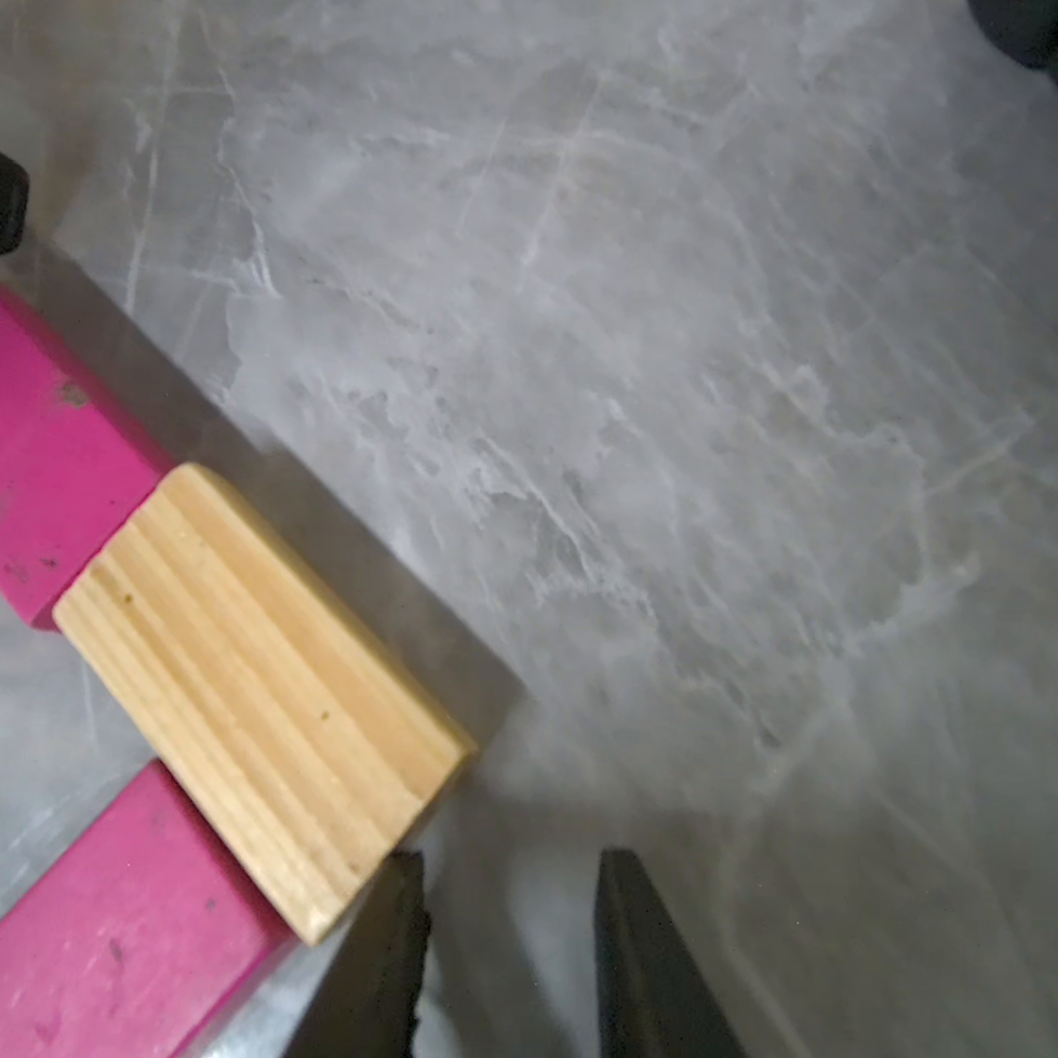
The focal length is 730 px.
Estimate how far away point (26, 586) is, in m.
0.11
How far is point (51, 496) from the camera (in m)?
0.11
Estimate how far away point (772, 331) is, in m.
0.12
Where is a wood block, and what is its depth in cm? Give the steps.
Position in the image: (262, 695)
Endpoints: (106, 543), (395, 846)
Apparent size = sqrt((395 - 106)^2 + (846 - 543)^2) = 419 px
Real size: about 5.9 cm
Depth = focal length * real size / apparent size = 730 * 5.9 / 419 = 10.3 cm
